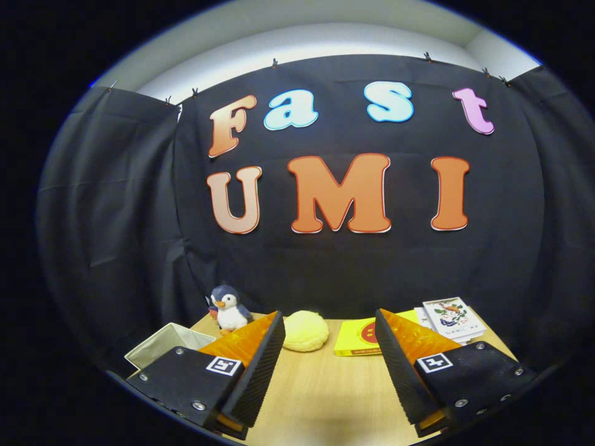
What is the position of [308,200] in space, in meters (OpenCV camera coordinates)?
(0.037, -0.092, 0.717)

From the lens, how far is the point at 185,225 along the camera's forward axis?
101.5cm

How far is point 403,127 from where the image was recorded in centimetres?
53.7

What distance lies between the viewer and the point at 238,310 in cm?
63.4

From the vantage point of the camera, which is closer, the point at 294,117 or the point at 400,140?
the point at 400,140

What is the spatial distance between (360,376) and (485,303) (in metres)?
0.634

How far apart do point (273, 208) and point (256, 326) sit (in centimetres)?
67.7

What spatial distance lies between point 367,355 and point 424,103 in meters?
0.963

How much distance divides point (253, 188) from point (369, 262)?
0.554 metres

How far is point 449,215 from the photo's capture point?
533mm

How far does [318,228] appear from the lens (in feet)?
2.365

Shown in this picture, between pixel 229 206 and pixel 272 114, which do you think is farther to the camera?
pixel 229 206

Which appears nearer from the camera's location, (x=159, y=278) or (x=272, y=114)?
(x=272, y=114)

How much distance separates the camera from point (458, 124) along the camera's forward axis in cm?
45.0

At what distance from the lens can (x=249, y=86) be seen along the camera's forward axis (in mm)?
740

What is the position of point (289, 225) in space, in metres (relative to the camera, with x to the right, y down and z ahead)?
(-0.032, 0.009, 0.765)

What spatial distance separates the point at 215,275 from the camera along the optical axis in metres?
1.019

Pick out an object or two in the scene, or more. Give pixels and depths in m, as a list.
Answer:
- square black-and-white marker [224, 365]: 0.067 m
